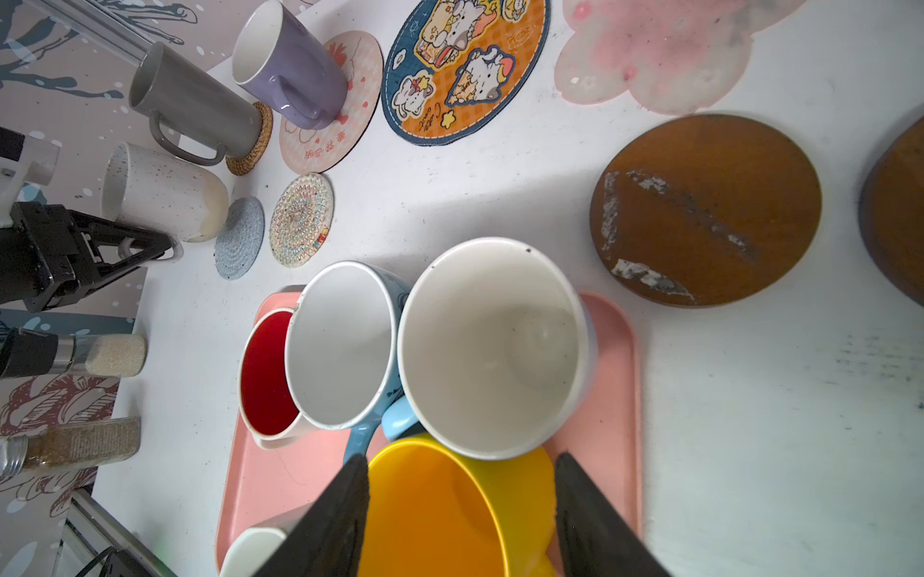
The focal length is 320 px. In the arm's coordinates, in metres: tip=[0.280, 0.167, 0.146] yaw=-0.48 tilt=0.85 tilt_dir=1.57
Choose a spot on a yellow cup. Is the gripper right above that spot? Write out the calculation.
Yellow cup: pixel (460, 513)
Spot straight below the gripper: (496, 452)
Gap right in the picture: about -0.064 m
Gap up in the picture: about -0.057 m
Picture right, in the arm's axes = (cos(yaw), sin(yaw)) = (cos(-0.48), sin(-0.48)) = (0.887, -0.462)
Picture up, in the arm's axes = (-sin(yaw), cos(yaw)) = (0.462, 0.887)
Move = gap right * picture right + gap up * picture up = -0.064 * (0.887, -0.462) + (-0.057) * (0.462, 0.887) = (-0.083, -0.021) m
New position = tip + move = (0.280, 0.167) + (-0.083, -0.021) = (0.197, 0.146) m
Distance to move = sqrt((-0.083)^2 + (-0.021)^2) = 0.086 m
Lined up (within 0.02 m)? 0.086 >= 0.02, so no
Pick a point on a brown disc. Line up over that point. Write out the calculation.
Brown disc: pixel (707, 201)
Spot straight below the gripper: (496, 452)
Gap right in the picture: about 0.095 m
Gap up in the picture: about 0.117 m
Picture right, in the arm's axes = (cos(yaw), sin(yaw)) = (cos(-0.48), sin(-0.48)) = (0.887, -0.462)
Picture up, in the arm's axes = (-sin(yaw), cos(yaw)) = (0.462, 0.887)
Move = gap right * picture right + gap up * picture up = 0.095 * (0.887, -0.462) + 0.117 * (0.462, 0.887) = (0.138, 0.060) m
New position = tip + move = (0.280, 0.167) + (0.138, 0.060) = (0.418, 0.227) m
Distance to move = sqrt(0.138^2 + 0.060^2) = 0.150 m
Lined up before the move (within 0.02 m)? 0.150 >= 0.02, so no
